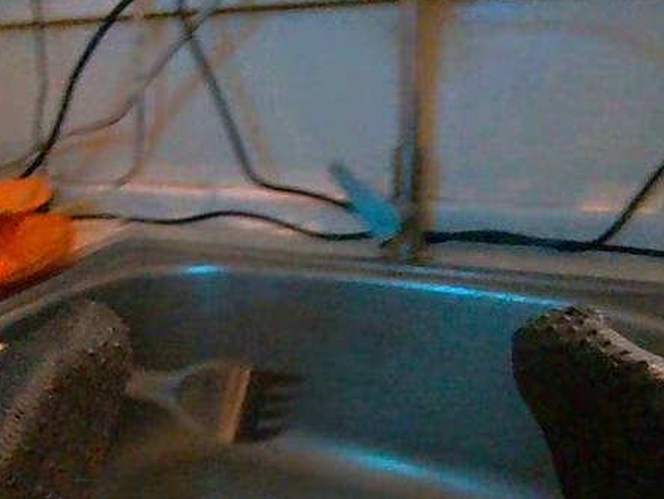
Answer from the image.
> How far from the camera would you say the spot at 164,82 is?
Approximately 54.6 cm.
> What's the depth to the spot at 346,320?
The camera is 46.7 cm from the spot at 346,320.
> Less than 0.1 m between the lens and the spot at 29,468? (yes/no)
yes
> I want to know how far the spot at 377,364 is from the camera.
Its depth is about 46.6 cm.
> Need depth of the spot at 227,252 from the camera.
About 51.0 cm from the camera.
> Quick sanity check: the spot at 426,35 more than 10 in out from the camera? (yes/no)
yes
